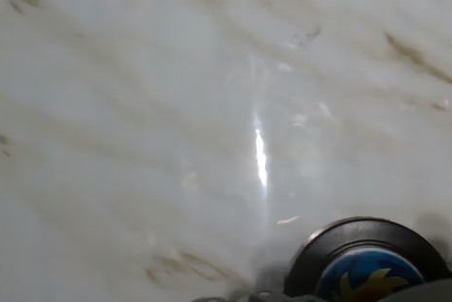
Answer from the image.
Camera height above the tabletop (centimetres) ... 31.8
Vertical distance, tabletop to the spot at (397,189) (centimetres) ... 0.0
